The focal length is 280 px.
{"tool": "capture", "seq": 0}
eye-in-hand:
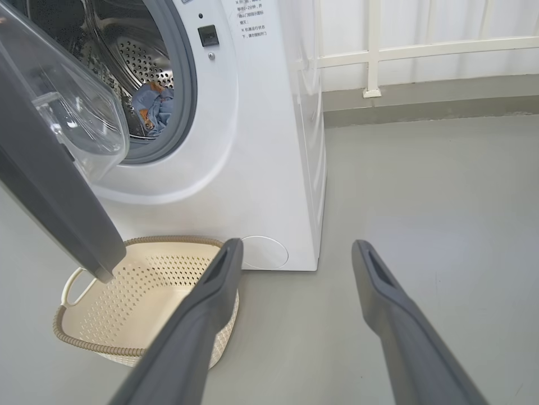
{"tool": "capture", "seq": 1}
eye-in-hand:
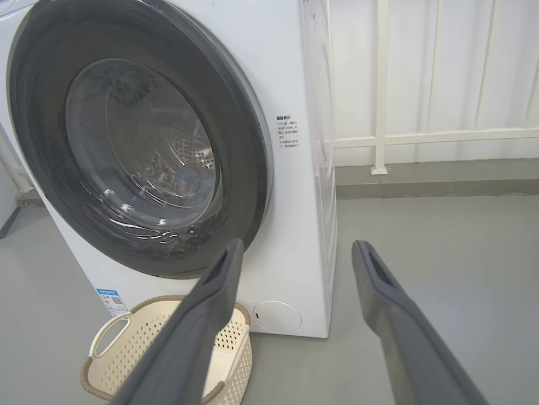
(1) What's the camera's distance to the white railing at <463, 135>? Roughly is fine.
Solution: 102 cm
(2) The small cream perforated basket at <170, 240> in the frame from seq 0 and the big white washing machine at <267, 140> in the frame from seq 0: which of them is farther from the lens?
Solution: the small cream perforated basket
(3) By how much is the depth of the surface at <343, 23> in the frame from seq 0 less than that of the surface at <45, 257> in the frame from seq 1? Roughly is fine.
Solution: 23 cm
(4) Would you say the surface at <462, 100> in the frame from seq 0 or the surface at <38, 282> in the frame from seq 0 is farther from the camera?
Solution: the surface at <462, 100> in the frame from seq 0
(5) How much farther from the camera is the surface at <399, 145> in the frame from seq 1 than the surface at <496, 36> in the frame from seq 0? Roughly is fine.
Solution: 30 cm
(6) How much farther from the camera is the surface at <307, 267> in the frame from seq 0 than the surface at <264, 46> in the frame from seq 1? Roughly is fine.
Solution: 19 cm
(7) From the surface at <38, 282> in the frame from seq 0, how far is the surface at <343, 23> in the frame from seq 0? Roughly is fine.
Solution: 119 cm
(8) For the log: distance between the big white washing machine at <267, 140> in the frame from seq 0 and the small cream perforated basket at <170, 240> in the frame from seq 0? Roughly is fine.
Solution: 30 cm
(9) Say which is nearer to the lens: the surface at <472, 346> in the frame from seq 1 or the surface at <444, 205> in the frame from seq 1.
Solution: the surface at <472, 346> in the frame from seq 1
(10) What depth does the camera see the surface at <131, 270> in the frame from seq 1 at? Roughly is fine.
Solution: 62 cm
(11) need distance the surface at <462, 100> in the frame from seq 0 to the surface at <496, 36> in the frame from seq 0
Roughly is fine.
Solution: 24 cm
